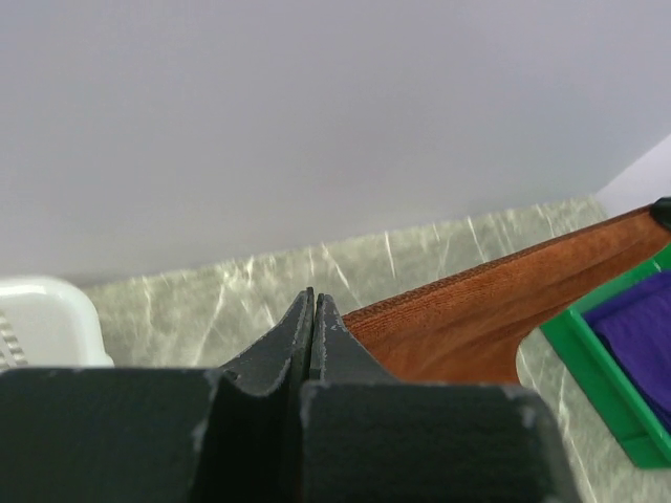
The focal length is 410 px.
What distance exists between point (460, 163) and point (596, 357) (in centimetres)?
26.5

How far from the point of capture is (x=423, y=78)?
309 mm

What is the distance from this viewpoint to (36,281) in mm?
251

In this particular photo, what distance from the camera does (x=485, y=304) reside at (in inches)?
8.60

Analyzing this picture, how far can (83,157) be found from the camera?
0.248 meters

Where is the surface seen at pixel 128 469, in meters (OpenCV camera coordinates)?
(-0.015, 0.016, 0.029)

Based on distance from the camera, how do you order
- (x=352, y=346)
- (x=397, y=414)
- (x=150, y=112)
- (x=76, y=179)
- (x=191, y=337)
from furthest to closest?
(x=191, y=337) → (x=76, y=179) → (x=150, y=112) → (x=352, y=346) → (x=397, y=414)

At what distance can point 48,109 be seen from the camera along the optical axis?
214mm

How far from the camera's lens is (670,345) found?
1.673ft

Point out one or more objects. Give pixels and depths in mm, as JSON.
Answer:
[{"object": "back wall", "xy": [314, 126], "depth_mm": 307}]

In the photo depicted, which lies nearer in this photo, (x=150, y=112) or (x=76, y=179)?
(x=150, y=112)

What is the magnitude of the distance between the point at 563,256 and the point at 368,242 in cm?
28.1

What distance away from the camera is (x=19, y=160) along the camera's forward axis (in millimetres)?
233

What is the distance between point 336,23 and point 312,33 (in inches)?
0.58

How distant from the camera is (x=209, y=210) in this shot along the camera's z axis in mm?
343

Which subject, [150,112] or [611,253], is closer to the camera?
[150,112]

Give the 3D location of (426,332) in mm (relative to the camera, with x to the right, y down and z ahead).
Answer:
(46, 39, 206)

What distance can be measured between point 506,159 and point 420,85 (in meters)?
0.223
